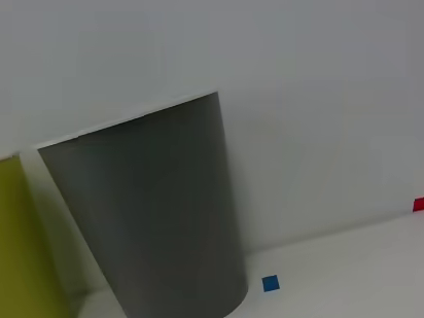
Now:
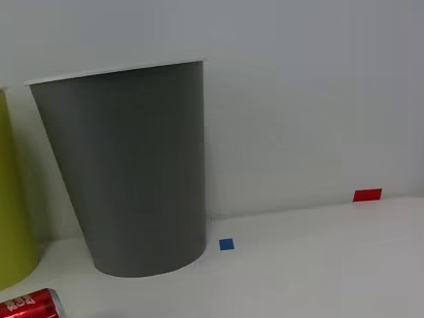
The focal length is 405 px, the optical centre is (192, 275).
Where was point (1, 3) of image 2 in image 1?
[8, 68]
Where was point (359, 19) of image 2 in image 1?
[392, 10]
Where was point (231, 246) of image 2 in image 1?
[275, 285]
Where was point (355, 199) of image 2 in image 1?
[415, 208]
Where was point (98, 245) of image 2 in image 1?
[129, 303]
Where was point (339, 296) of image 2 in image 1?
out of view
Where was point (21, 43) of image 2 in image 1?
[31, 103]
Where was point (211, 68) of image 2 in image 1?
[230, 94]
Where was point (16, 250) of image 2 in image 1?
[48, 316]
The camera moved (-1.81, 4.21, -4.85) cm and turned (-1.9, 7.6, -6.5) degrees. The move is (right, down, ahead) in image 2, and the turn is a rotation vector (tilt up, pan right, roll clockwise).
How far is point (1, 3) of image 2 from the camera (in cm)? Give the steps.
Same point in image 1: (8, 68)
Lens distortion: too large to triangulate
Depth by eye ≈ 49.0 cm
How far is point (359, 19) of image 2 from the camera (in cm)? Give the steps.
Same point in image 1: (392, 10)
Lens distortion: too large to triangulate
Depth by eye ≈ 51.6 cm
